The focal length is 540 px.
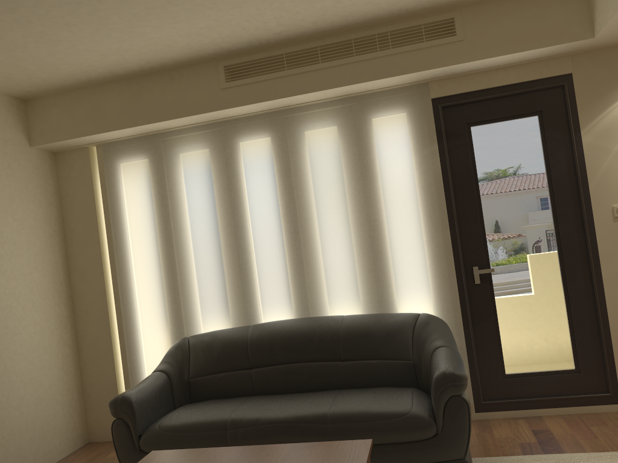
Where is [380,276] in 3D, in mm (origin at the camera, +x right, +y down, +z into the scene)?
(558, 351, 4175)

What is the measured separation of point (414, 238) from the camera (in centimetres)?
412

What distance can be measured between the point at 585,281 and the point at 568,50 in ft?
5.45

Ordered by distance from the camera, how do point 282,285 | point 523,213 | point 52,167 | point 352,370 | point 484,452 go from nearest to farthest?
point 484,452 < point 352,370 < point 523,213 < point 282,285 < point 52,167

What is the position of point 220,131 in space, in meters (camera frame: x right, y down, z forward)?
(-0.74, -0.83, 4.45)

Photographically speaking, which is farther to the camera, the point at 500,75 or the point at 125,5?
the point at 500,75

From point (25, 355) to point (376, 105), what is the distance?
3.35 m

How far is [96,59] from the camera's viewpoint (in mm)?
3870

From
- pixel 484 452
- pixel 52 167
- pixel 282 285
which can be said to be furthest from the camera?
pixel 52 167

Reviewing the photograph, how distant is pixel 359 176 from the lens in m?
4.21

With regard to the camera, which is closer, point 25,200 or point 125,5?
point 125,5

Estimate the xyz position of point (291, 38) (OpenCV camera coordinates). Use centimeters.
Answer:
(-13, -142, 394)

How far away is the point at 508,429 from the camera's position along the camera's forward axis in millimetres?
3766

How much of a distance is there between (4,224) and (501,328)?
3.88 metres

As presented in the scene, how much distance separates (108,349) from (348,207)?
2.45 metres

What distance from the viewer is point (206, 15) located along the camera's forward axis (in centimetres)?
340

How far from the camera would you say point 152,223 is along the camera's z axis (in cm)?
458

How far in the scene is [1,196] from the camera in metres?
4.13

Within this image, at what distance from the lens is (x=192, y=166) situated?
14.8 ft

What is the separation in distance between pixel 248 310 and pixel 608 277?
2.72 meters

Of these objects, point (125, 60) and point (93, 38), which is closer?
point (93, 38)

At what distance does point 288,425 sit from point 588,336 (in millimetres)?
2292

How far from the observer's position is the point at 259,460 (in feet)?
8.34
